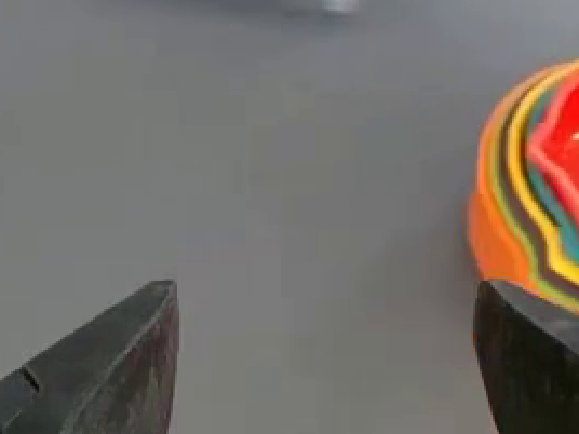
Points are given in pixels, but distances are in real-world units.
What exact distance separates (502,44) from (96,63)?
17.4 centimetres

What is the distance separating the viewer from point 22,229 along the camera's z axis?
0.271 meters

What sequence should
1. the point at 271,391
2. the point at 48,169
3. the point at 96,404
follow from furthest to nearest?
1. the point at 48,169
2. the point at 271,391
3. the point at 96,404

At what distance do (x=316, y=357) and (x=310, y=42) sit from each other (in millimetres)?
137

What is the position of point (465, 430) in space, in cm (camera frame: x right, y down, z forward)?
(5.7, 6.9, 23.1)

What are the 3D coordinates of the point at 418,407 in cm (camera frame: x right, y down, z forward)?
(4.2, 6.3, 23.5)

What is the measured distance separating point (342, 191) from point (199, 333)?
7.6cm

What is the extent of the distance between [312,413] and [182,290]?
64 mm

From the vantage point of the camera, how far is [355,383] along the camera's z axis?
23.9 centimetres

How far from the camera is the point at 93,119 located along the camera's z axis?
0.292 meters

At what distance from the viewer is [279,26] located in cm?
30.8

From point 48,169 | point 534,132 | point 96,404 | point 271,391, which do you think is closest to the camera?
point 96,404

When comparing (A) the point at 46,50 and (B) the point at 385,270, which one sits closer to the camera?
(B) the point at 385,270

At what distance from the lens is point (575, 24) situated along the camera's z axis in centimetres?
30.0

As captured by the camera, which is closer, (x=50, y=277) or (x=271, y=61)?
(x=50, y=277)

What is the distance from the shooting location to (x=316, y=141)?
28.2 centimetres

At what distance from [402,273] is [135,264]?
0.322 ft

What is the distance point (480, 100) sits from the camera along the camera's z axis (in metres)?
0.286

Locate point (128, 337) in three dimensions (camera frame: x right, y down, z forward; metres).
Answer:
(-0.019, 0.014, 0.083)

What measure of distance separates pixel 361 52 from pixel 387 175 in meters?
0.060

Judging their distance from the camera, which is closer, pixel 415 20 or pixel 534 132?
pixel 534 132

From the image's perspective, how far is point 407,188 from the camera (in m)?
0.270

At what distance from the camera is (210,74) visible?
298mm
